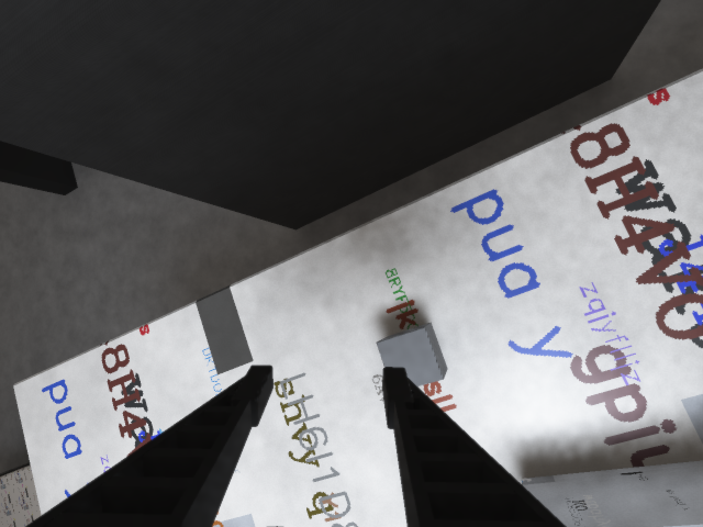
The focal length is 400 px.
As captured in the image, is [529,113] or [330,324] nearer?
[330,324]

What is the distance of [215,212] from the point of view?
1.231 m

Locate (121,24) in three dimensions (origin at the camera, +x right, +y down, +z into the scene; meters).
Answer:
(-0.209, -0.217, 0.362)

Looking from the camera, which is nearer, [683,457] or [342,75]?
[683,457]

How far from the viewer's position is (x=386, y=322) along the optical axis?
25.0 centimetres

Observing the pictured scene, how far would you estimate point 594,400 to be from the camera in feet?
0.699

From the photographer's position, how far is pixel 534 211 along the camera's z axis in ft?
0.745

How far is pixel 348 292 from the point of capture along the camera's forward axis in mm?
259

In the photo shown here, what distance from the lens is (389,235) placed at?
0.828 feet

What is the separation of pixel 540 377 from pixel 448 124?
710 mm

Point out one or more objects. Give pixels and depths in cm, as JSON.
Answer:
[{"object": "block", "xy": [415, 354], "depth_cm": 21.5}]

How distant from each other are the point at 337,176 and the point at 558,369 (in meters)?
0.720

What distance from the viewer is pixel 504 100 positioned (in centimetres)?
81.7

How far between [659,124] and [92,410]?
43.0 cm

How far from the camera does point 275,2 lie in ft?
1.307

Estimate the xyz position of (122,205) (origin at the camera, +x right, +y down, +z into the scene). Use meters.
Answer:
(-0.774, -0.195, 1.348)

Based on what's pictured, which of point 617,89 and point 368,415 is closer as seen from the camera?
point 368,415

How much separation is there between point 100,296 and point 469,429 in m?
1.455
